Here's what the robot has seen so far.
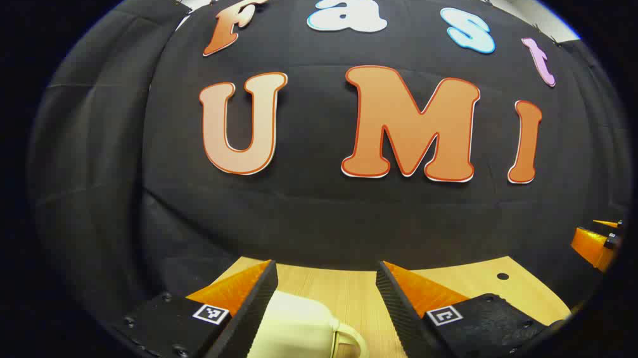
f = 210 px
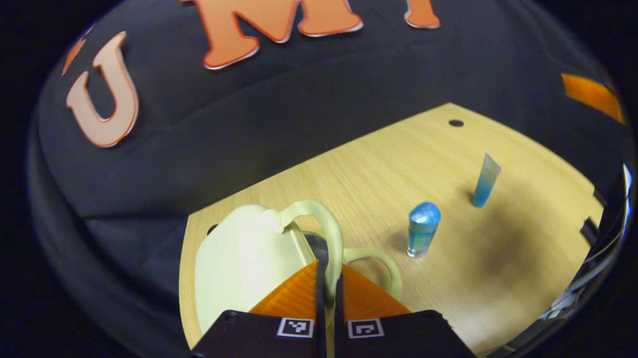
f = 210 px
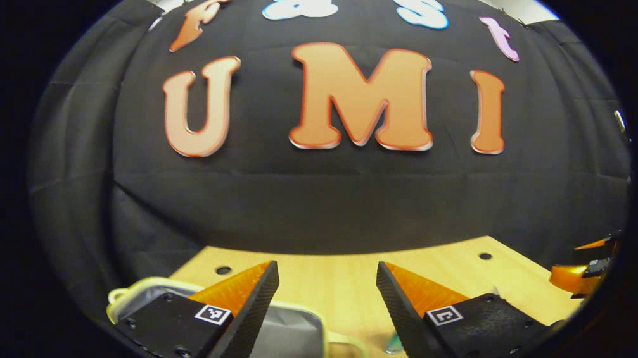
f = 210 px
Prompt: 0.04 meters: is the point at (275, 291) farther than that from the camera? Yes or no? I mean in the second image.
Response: yes

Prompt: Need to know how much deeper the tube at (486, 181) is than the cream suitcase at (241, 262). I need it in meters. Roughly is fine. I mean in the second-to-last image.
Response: 0.11 meters

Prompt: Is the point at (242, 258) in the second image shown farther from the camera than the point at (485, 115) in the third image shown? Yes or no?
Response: no

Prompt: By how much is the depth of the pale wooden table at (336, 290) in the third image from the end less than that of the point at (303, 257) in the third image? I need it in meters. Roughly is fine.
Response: 0.11 meters

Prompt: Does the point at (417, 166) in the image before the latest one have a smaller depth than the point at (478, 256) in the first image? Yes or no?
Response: yes

